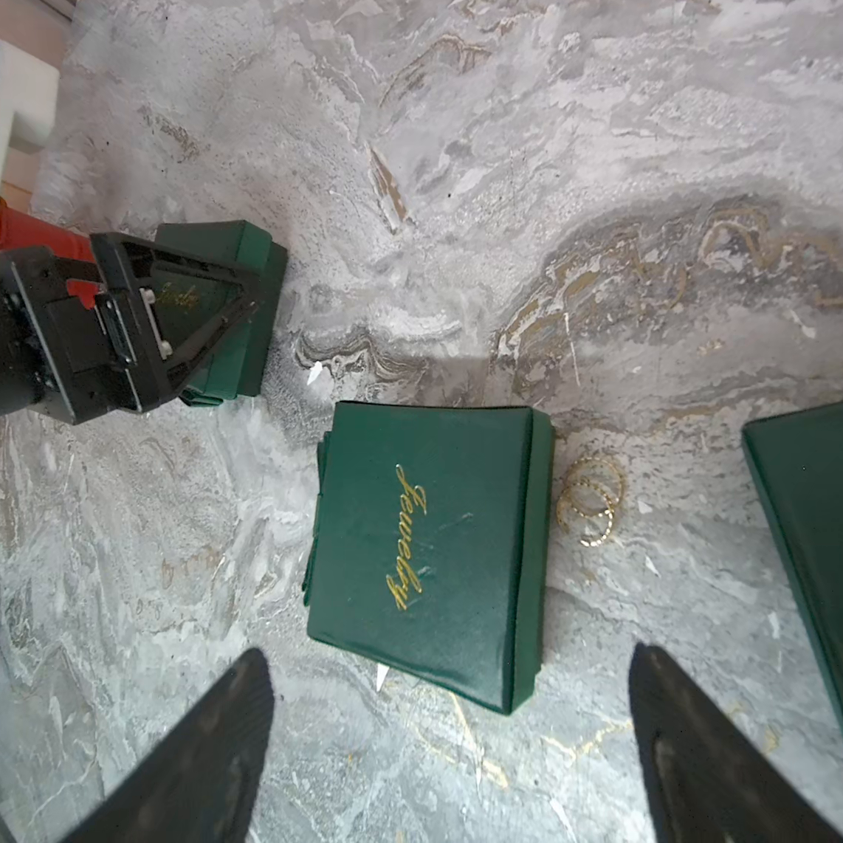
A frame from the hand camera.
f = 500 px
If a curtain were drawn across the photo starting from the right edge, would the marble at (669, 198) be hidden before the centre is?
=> Yes
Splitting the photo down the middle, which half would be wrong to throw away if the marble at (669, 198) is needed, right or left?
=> Right
